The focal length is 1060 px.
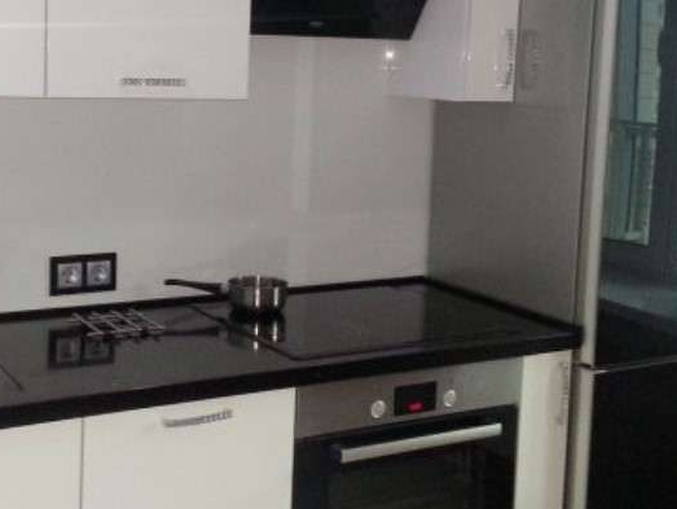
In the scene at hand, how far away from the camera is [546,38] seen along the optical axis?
8.34 ft

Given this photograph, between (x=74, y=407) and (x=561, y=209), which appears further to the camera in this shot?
(x=561, y=209)

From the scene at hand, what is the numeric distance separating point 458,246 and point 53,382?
1302 mm

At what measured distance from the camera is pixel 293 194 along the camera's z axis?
9.11 feet

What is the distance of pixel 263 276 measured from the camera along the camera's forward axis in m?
2.72

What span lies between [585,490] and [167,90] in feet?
4.41

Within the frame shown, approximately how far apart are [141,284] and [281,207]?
1.40 ft

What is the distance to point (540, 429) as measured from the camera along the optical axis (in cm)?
255

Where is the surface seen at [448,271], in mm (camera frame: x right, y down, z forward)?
(300, 44, 2956)

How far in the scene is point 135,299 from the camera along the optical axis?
2.56m

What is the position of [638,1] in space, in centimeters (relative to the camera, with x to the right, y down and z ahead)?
(67, -56, 239)

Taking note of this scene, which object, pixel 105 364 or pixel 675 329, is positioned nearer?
pixel 105 364

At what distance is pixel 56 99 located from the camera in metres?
2.33

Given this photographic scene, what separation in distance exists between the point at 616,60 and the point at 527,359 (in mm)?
702

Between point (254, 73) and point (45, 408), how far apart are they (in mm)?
1112

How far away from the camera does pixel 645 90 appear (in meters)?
2.44

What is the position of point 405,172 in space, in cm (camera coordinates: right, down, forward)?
(19, -23, 296)

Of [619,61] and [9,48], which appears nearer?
[9,48]

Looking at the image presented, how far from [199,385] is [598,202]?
3.32 ft

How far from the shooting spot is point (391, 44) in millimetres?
2827

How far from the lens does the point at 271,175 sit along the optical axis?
8.94 ft
